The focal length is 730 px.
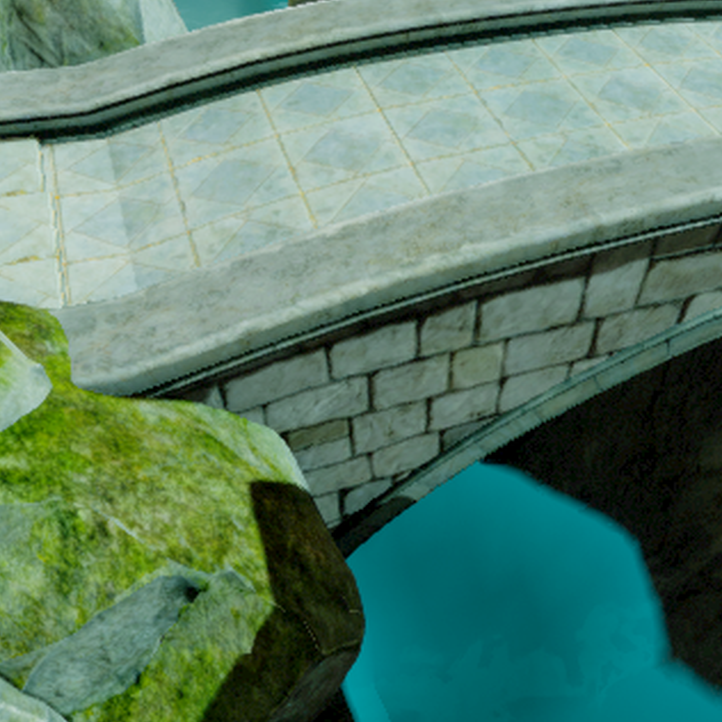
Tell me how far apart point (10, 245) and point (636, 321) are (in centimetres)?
490

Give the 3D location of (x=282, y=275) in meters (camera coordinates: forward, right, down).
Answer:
(5.03, -0.47, -0.54)

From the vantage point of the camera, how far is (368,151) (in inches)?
249

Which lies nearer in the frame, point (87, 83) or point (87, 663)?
point (87, 663)

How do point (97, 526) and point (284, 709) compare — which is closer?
point (97, 526)

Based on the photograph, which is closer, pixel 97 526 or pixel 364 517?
pixel 97 526

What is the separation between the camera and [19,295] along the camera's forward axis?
18.6 ft

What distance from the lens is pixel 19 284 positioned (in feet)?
18.8

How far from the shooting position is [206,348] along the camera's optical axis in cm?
480

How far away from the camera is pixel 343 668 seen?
499cm

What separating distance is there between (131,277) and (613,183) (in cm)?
361

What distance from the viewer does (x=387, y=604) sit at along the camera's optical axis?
13521 mm

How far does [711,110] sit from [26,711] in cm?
691

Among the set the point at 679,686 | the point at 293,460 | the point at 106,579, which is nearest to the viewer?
the point at 106,579

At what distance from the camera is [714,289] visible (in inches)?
241

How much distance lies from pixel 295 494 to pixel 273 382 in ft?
2.67

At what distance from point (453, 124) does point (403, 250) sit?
207cm

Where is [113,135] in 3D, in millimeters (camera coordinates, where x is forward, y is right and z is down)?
(7183, -2079, -1932)

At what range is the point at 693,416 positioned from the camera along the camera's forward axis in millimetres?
11488

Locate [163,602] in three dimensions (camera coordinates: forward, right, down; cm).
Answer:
(445, -111, 142)

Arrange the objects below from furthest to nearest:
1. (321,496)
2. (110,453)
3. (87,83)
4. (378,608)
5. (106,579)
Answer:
(378,608) → (87,83) → (321,496) → (110,453) → (106,579)

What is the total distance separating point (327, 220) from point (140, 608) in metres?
3.05

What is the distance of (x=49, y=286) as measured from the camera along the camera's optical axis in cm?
571
